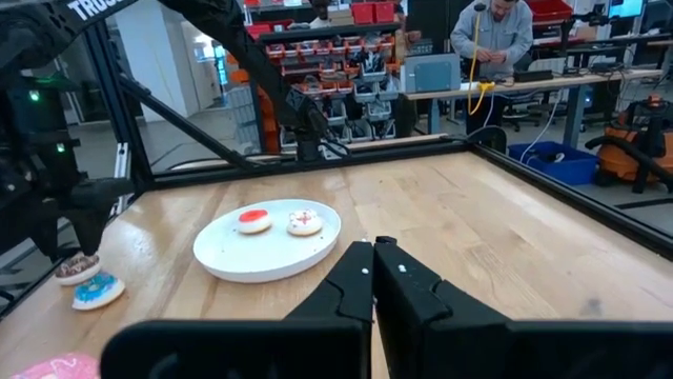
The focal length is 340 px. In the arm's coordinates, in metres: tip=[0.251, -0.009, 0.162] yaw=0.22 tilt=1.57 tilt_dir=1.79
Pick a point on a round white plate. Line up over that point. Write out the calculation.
Round white plate: pixel (263, 257)
Spot straight below the gripper: below the image
Gap right in the image ~ -0.124 m
Gap up in the image ~ 0.278 m
Image right, in the arm's axes = (cos(yaw), sin(yaw)) = (cos(0.22), sin(0.22)) = (0.976, 0.218)
Image up, in the arm's axes = (-sin(yaw), cos(yaw)) = (-0.218, 0.976)
Move = gap right * image right + gap up * image up = -0.124 * (0.976, 0.218) + 0.278 * (-0.218, 0.976) = (-0.182, 0.244) m
New position = tip + move = (0.251, -0.009) + (-0.182, 0.244) = (0.069, 0.235) m
Distance to move = sqrt((-0.182)**2 + 0.244**2) = 0.304 m
Lined up before moving (within 0.02 m)? 0.304 >= 0.02, so no
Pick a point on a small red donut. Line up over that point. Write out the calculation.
Small red donut: pixel (250, 216)
Spot straight below the gripper: below the image
Gap right in the image ~ -0.154 m
Gap up in the image ~ 0.354 m
Image right, in the arm's axes = (cos(yaw), sin(yaw)) = (cos(0.22), sin(0.22)) = (0.976, 0.218)
Image up, in the arm's axes = (-sin(yaw), cos(yaw)) = (-0.218, 0.976)
Move = gap right * image right + gap up * image up = -0.154 * (0.976, 0.218) + 0.354 * (-0.218, 0.976) = (-0.227, 0.312) m
New position = tip + move = (0.251, -0.009) + (-0.227, 0.312) = (0.024, 0.303) m
Distance to move = sqrt((-0.227)**2 + 0.312**2) = 0.386 m
Lined up before moving (within 0.02 m)? 0.386 >= 0.02, so no
